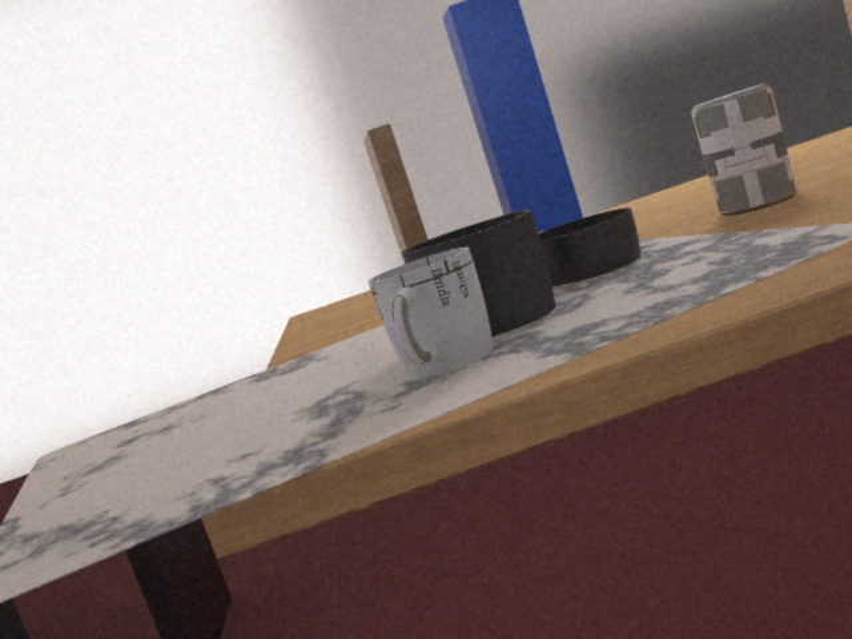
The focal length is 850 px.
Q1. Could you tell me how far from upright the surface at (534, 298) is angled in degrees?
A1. 4 deg

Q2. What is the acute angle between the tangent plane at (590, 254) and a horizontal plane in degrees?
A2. 86 deg

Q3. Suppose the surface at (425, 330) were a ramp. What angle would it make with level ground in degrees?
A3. 86 deg

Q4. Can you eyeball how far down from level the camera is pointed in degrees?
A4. 9 deg

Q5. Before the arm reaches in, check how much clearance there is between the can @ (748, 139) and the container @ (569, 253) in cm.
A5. 11 cm

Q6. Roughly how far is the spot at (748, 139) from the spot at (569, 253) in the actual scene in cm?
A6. 21 cm

